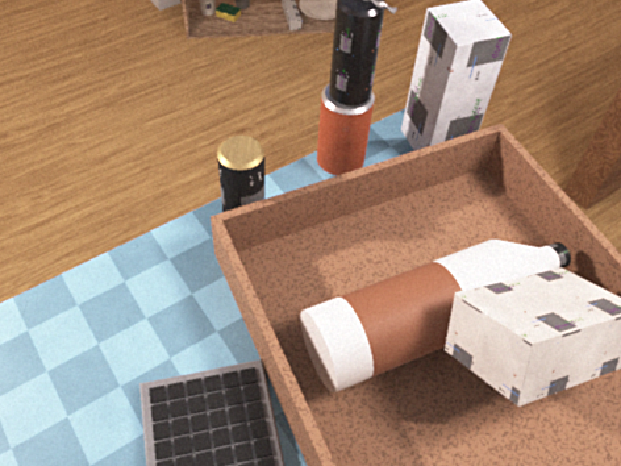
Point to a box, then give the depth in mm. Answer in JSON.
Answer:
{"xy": [453, 73], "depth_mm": 760}

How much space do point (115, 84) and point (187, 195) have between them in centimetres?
61.8

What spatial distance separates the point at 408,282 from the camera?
2.209ft

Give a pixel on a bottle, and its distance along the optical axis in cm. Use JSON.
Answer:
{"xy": [409, 310], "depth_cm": 65.3}

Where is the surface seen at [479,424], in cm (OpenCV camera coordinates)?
(17.3, 19.5, 67.6)

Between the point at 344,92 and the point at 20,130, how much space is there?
177.0 cm

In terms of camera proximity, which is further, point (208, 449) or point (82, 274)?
point (82, 274)

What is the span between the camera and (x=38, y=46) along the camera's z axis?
2.453m

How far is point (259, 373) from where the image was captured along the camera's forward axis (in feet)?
2.248

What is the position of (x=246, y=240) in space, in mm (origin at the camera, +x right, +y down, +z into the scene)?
(-77, 8, 777)

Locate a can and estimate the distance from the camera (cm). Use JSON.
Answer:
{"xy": [342, 134], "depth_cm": 80.5}

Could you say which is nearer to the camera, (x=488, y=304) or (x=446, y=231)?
(x=488, y=304)

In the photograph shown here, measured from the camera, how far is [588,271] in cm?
76.7

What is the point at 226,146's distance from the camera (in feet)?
2.342

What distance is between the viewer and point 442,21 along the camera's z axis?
2.472ft

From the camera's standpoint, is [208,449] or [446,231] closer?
[208,449]

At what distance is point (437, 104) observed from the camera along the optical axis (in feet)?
2.652

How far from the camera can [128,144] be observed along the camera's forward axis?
2164 millimetres

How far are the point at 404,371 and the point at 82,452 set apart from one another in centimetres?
34.0

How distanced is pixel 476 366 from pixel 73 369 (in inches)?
16.48
